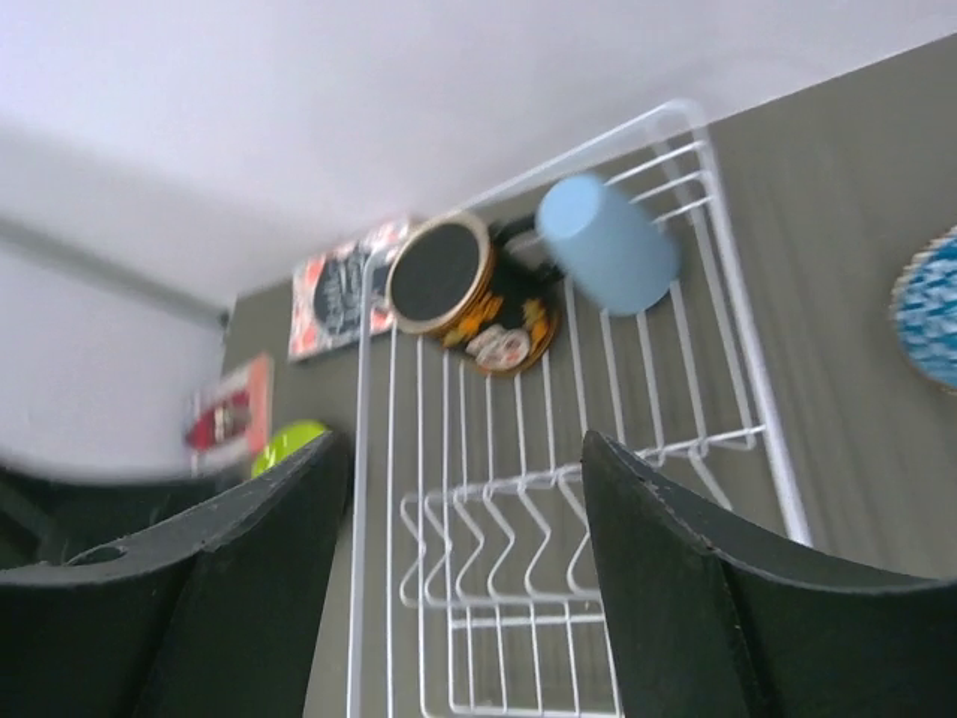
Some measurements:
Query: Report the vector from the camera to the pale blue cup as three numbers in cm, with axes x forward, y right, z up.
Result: (39.9, 8.3, 8.7)
